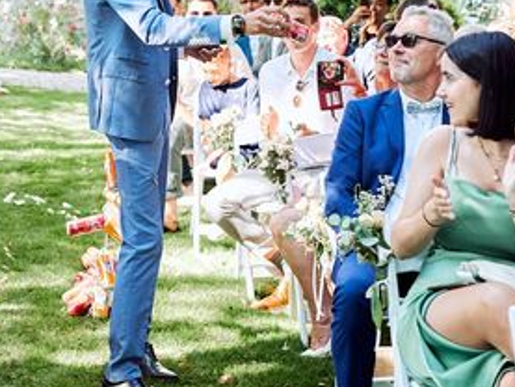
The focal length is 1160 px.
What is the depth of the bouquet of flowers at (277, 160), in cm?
605.1
